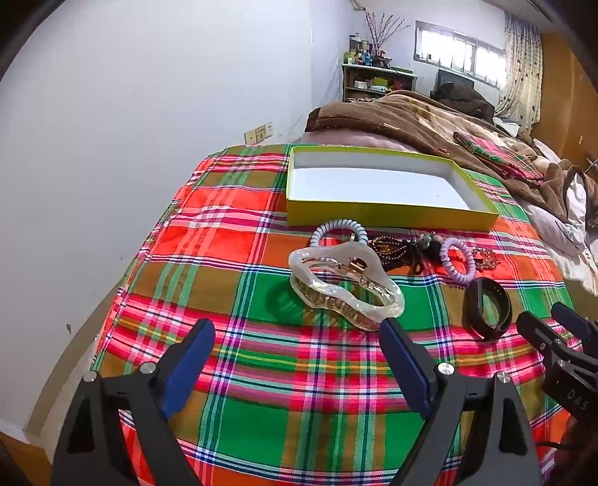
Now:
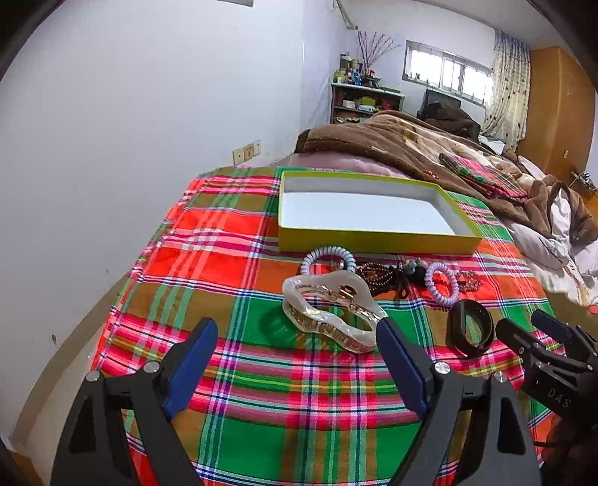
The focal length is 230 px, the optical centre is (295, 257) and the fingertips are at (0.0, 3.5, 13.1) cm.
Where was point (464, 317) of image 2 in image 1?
[481, 296]
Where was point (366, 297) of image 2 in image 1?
[377, 270]
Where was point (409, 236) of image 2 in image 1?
[424, 209]
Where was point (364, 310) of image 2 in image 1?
[376, 285]
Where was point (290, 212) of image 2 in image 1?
[299, 185]
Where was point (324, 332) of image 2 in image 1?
[333, 308]
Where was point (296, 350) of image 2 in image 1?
[303, 327]
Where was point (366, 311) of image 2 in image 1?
[378, 286]
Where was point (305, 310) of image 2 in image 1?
[311, 283]
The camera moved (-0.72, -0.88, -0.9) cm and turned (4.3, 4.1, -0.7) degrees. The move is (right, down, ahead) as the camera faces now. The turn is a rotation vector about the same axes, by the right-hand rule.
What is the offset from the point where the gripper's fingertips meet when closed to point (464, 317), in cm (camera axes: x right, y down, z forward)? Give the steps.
Same point in image 1: (481, 296)
Lens distortion: too large to triangulate
Depth ≈ 17.1 cm
Right of the camera ≈ 16.1 cm
Down from the camera ≈ 5.7 cm
Offset = (right, down, depth) - fingertips = (16.1, 5.7, 17.1) - (0.0, 3.5, 13.1) = (16.1, 2.2, 4.0) cm
If I closed now, would that point be between the fingertips? no
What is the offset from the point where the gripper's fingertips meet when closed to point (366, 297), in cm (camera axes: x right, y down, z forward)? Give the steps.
Same point in image 1: (377, 270)
Lens distortion: small
Without the rotation = (377, 270) rotated by (-4.3, -4.1, 0.7) degrees = (359, 288)
Parallax in y = 288 - 297 = -9 px, too small to triangulate
Depth ≈ 17.3 cm
Right of the camera ≈ 5.5 cm
Down from the camera ≈ 3.1 cm
Offset = (right, down, depth) - fingertips = (5.5, 3.1, 17.3) - (0.0, 3.5, 13.1) = (5.5, -0.4, 4.2) cm
If I closed now, would that point be between the fingertips? no
